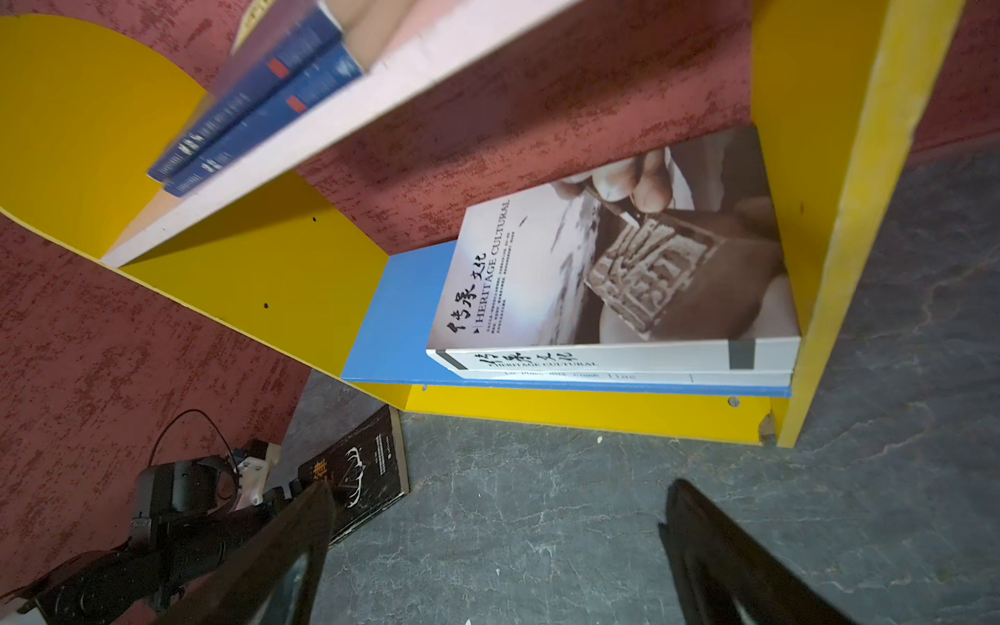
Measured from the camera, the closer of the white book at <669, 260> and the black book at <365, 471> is the white book.
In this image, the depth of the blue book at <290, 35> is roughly 10.8 centimeters.
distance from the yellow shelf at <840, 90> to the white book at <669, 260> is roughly 14.8 centimeters
